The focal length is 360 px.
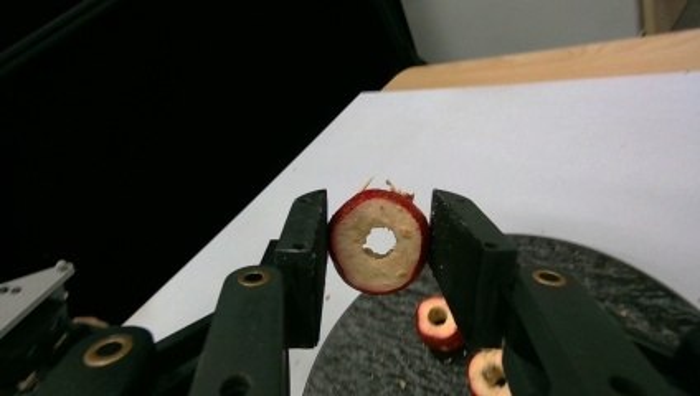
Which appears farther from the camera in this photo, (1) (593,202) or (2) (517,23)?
(2) (517,23)

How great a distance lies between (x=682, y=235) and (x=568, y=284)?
19.1 cm

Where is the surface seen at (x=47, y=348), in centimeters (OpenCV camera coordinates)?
(-18.8, 9.4, 22.2)

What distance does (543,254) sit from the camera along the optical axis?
0.207 m

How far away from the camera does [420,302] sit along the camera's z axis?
23.5cm

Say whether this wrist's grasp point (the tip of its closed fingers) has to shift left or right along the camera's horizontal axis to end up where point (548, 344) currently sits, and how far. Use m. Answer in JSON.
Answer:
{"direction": "right", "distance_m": 0.021}

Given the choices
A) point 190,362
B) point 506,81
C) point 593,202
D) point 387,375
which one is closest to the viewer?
point 190,362

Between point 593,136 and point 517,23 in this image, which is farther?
point 517,23

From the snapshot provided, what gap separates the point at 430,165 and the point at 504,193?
9.3 cm

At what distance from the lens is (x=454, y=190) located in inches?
12.46

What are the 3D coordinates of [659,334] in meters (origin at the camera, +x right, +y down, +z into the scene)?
(0.136, 0.060, 0.156)

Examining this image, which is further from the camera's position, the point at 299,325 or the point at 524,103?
the point at 524,103

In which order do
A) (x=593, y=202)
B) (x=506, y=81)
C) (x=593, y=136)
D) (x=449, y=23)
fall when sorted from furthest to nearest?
(x=449, y=23)
(x=506, y=81)
(x=593, y=136)
(x=593, y=202)

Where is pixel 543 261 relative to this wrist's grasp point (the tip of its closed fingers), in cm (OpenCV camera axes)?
(10.3, 3.0, 9.2)

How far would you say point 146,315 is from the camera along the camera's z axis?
1.469ft

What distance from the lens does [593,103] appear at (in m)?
0.301

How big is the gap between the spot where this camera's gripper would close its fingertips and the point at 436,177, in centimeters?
24.4

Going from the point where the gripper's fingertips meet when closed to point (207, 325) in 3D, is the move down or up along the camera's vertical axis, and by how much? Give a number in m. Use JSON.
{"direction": "down", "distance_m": 0.018}

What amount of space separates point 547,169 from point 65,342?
0.364m

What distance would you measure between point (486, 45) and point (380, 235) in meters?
1.464

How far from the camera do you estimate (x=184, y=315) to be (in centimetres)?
40.4

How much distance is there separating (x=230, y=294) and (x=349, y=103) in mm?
1502

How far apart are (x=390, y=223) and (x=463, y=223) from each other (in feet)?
0.073

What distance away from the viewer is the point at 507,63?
0.459 metres

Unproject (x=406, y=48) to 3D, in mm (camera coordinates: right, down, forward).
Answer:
(237, -613, 1472)

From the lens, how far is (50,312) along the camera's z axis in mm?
221

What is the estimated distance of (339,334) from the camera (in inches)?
9.55
